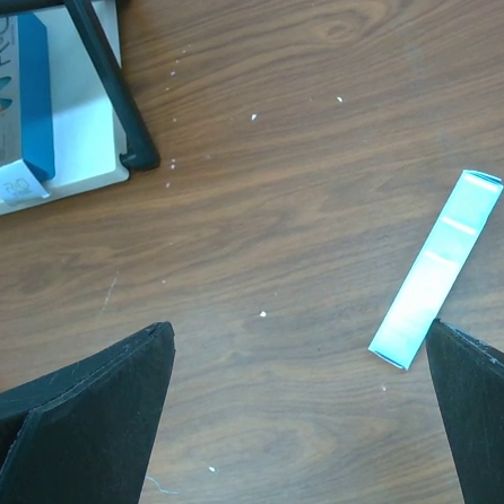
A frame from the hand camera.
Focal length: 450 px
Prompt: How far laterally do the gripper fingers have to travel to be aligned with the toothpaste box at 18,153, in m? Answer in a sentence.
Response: Lining my fingers up with the toothpaste box at 18,153 takes a sideways move of 0.259 meters left.

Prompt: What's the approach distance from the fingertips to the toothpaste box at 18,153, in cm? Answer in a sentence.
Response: The fingertips would draw even with the toothpaste box at 18,153 after a forward move of 26.3 centimeters.

